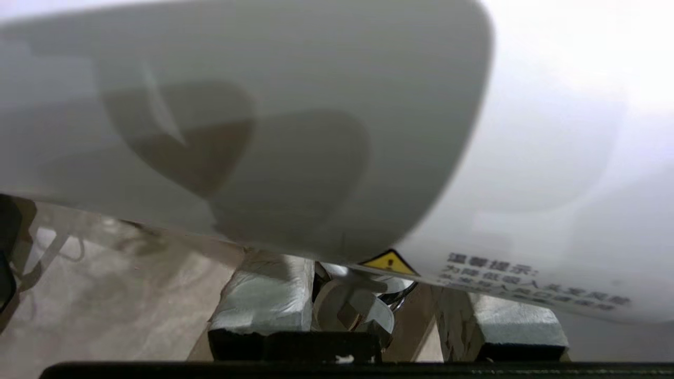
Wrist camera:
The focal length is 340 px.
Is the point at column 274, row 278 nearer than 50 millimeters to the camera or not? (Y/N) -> N
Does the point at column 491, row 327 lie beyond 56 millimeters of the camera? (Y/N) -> Y
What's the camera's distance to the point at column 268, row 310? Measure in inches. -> 3.1 inches from the camera.
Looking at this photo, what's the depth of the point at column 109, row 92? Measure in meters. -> Approximately 0.053 meters.
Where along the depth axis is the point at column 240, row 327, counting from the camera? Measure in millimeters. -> Around 76 millimeters.
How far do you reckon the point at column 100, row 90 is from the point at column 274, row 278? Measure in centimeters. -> Estimated: 5.5 centimeters.
